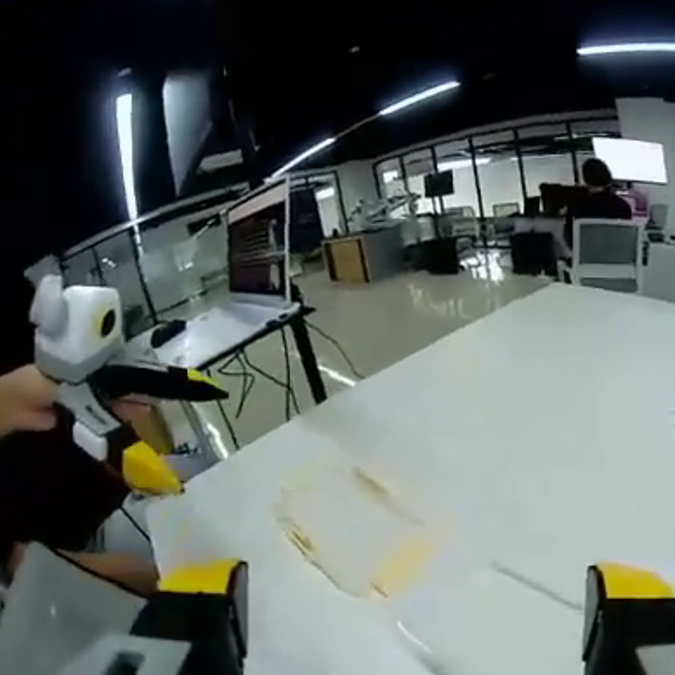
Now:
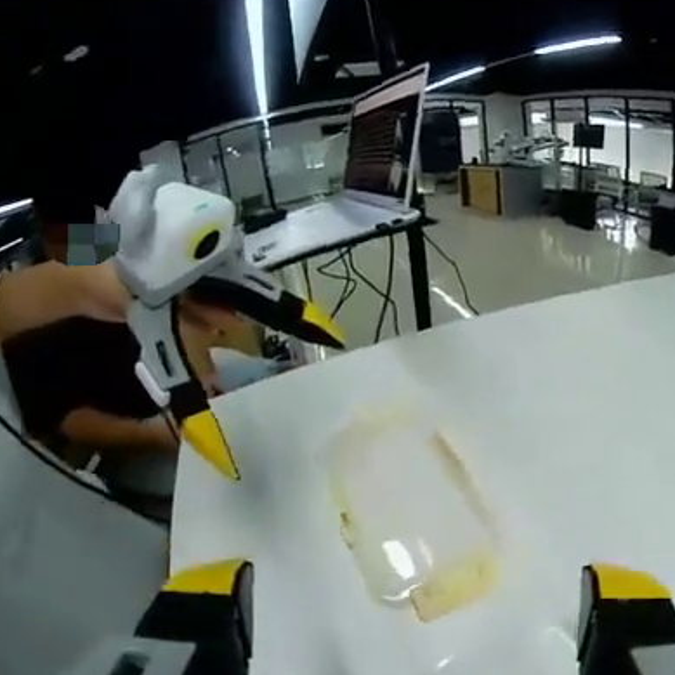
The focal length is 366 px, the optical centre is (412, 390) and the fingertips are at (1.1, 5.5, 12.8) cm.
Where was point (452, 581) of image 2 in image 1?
[401, 569]
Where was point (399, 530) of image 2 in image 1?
[350, 545]
